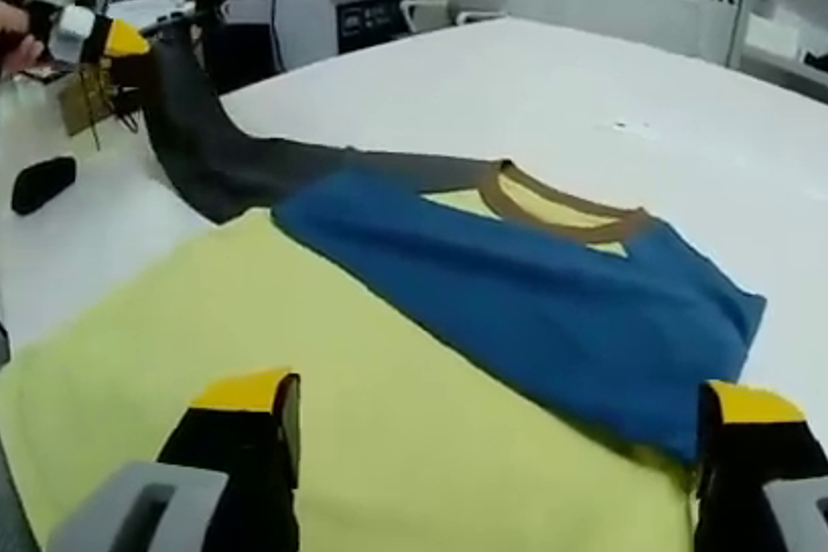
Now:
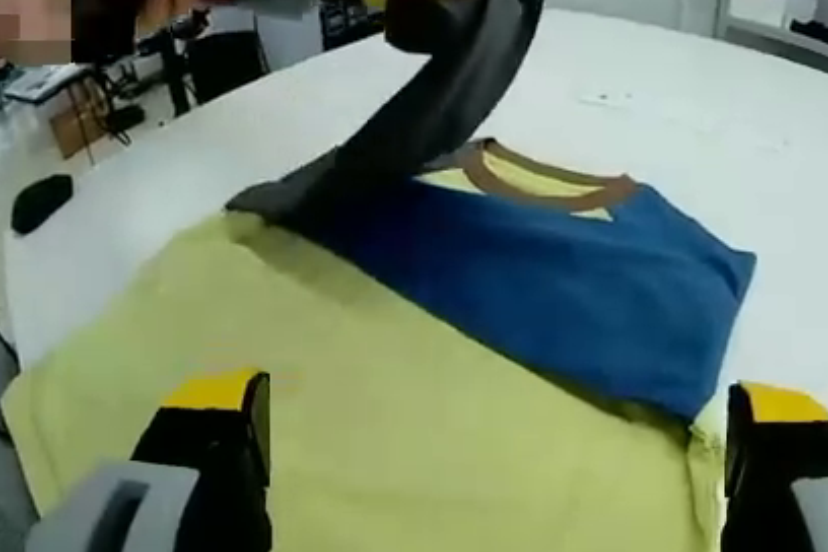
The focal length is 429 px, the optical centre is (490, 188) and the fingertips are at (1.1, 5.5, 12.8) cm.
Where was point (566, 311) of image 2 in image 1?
[577, 346]
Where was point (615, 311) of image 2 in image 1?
[626, 350]
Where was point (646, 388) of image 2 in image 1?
[656, 432]
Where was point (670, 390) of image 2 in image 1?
[679, 435]
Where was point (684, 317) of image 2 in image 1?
[694, 361]
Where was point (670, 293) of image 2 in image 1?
[680, 334]
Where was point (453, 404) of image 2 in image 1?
[460, 432]
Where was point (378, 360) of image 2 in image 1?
[386, 381]
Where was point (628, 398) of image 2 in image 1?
[637, 441]
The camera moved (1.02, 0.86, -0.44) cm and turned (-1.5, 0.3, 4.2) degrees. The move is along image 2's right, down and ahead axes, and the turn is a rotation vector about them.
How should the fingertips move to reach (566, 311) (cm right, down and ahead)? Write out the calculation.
Same point in image 1: (577, 346)
Lens distortion: too large to triangulate
Depth ≈ 21.4 cm
Right of the camera ≈ 4.0 cm
Down from the camera ≈ 6.4 cm
Offset = (right, down, depth) − fingertips = (4.0, 6.4, 21.4) − (1.1, 5.5, 12.8) = (2.9, 0.9, 8.6) cm
Between the fingers? no
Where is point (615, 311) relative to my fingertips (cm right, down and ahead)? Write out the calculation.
Same point in image 1: (626, 350)
Lens distortion: too large to triangulate
Depth ≈ 21.0 cm
Right of the camera ≈ 6.5 cm
Down from the camera ≈ 6.4 cm
Offset = (right, down, depth) − fingertips = (6.5, 6.4, 21.0) − (1.1, 5.5, 12.8) = (5.4, 0.9, 8.2) cm
Between the fingers? no
